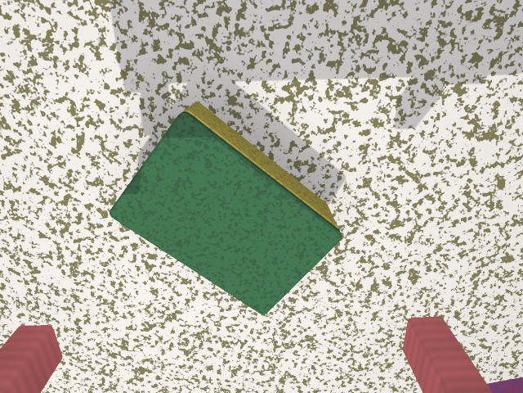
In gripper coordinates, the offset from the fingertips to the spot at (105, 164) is 0.074 meters left, 0.020 meters up and 0.100 meters forward.
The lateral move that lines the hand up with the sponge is 0.006 meters left.
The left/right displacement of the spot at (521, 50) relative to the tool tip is 0.133 meters right.
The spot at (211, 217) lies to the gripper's left.
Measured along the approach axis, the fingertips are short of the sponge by 0.062 meters.
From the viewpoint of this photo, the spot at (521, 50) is 0.167 meters away.
